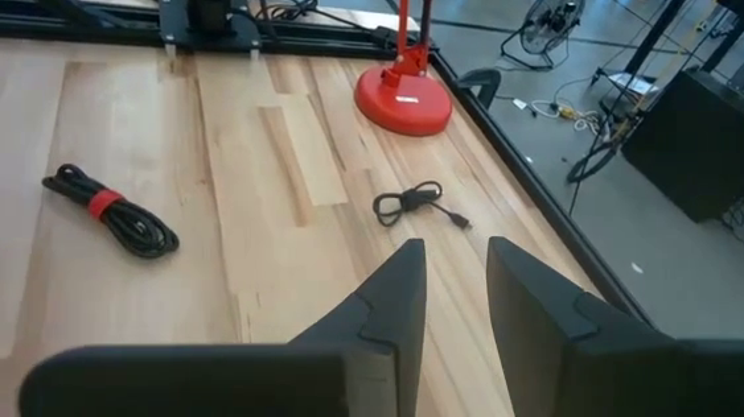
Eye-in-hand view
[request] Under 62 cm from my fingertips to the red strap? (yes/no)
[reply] yes
